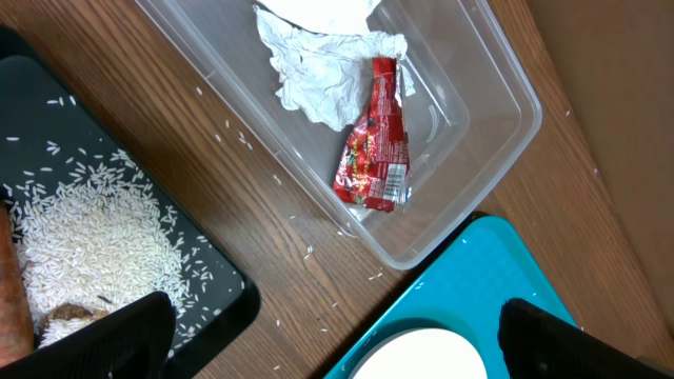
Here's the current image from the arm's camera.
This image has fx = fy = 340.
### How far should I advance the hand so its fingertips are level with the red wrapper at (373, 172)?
Roughly 21.9cm

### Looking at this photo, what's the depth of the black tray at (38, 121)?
Roughly 24.4cm

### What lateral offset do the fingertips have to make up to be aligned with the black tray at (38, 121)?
21.6cm to the left

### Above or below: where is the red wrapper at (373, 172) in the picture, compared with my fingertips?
Above

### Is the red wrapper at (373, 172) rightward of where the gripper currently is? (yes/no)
Yes

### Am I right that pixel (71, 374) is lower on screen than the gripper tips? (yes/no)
Yes

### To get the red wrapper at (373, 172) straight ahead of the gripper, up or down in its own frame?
Down

